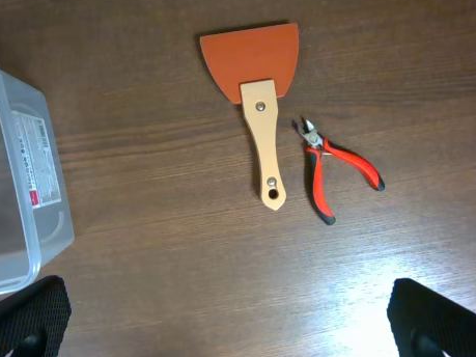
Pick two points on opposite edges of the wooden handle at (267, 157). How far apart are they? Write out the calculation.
True size ~ 12.9 cm
Endpoints: (256, 82), (275, 209)
Size in the image = sqrt((275 - 256)**2 + (209 - 82)**2) = 128 px
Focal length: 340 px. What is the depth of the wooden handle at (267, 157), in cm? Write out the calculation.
Depth = focal length * true size / size in the image = 340 * 12.9 / 128 = 34.3 cm
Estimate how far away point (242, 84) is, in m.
0.336
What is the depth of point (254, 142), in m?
0.353
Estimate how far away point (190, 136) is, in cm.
35.2
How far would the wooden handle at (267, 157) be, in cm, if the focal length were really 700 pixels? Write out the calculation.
Depth = focal length * true size / size in the image = 700 * 12.9 / 128 = 70.5 cm
